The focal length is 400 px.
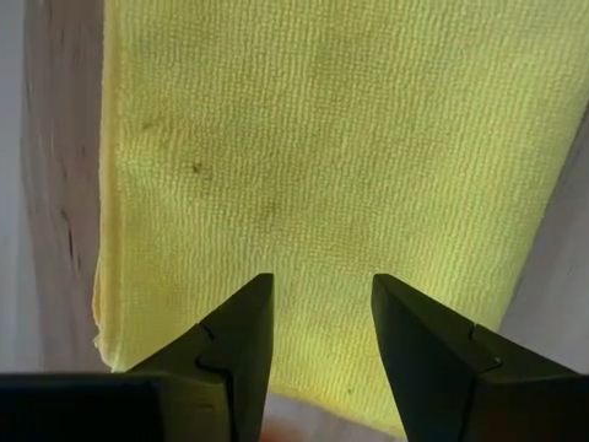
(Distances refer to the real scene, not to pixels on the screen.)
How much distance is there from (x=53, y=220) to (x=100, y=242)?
1.9cm

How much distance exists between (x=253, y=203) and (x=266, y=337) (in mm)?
59

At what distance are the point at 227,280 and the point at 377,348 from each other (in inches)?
2.43

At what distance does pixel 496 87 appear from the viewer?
0.122 metres

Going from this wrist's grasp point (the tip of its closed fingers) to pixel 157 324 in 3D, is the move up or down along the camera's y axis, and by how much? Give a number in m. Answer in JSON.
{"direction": "down", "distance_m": 0.020}

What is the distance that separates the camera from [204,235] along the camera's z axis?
141 millimetres

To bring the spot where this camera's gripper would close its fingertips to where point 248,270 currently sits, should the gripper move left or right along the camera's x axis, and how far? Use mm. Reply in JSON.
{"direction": "left", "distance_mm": 27}

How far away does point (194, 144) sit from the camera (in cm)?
13.2

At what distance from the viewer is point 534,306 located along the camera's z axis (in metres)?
0.148

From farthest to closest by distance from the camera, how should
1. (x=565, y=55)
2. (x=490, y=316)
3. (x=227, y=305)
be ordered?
(x=490, y=316), (x=565, y=55), (x=227, y=305)

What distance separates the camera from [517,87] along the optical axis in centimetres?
12.2

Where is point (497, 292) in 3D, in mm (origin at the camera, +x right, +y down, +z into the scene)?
(73, 26, 141)

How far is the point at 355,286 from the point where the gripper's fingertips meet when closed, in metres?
0.037

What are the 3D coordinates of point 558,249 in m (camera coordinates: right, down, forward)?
(0.094, 0.010, 0.141)

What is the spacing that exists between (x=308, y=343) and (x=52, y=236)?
0.349 ft

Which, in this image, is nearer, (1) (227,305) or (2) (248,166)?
(1) (227,305)

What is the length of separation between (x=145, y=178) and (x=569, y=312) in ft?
0.532

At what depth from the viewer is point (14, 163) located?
14.4 cm

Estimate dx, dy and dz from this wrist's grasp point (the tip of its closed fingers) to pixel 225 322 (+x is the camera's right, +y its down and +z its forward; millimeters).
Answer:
(-23, -1, -35)

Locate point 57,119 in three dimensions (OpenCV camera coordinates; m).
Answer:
(-0.083, -0.035, 0.138)

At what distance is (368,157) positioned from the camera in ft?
0.431

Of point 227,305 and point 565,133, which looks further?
point 565,133

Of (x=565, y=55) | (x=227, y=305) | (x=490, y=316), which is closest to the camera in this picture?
(x=227, y=305)

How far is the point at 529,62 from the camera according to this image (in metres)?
0.120

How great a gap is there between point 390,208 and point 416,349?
2.56 inches

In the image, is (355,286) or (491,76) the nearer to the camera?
(491,76)

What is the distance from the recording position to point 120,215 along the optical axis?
0.461 feet
